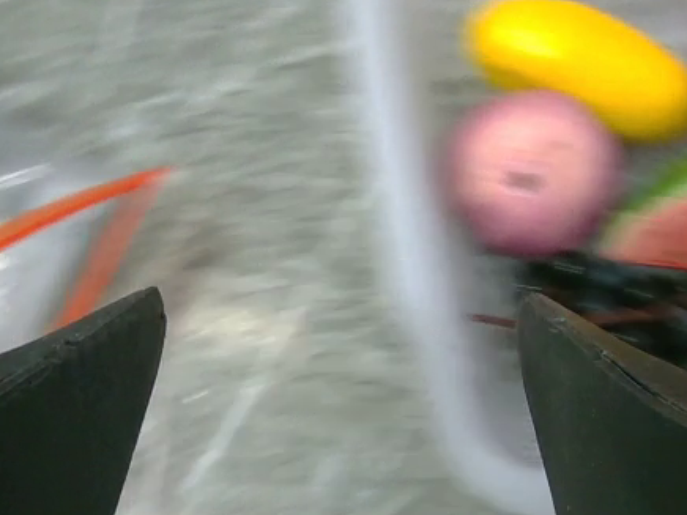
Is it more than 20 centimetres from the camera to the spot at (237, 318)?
Yes

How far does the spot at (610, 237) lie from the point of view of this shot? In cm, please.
27.9 centimetres

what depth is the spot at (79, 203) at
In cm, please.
34.4 centimetres

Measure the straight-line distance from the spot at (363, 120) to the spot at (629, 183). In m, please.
0.146 metres

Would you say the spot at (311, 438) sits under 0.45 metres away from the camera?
Yes

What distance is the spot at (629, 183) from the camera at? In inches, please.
12.5 inches

